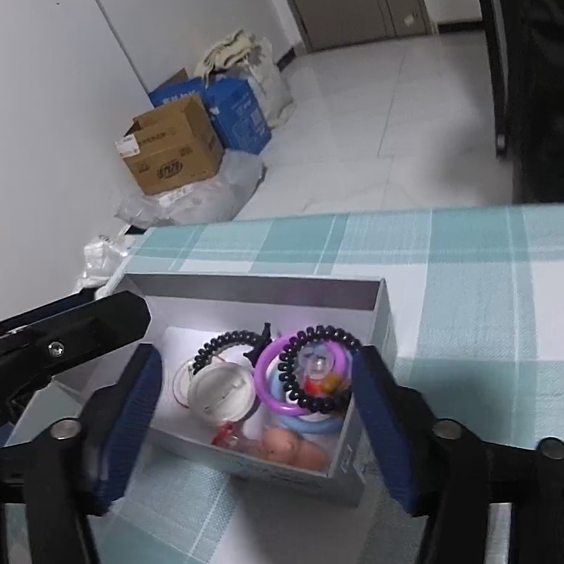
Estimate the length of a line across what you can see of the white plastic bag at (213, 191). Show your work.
Actual span ≈ 43.8 cm
Edges: (139, 227), (262, 169)
Apparent span = √((262 − 139)² + (227 − 169)²) = 136 px
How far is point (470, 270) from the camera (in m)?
0.23
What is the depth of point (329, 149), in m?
1.28
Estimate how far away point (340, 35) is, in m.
2.16
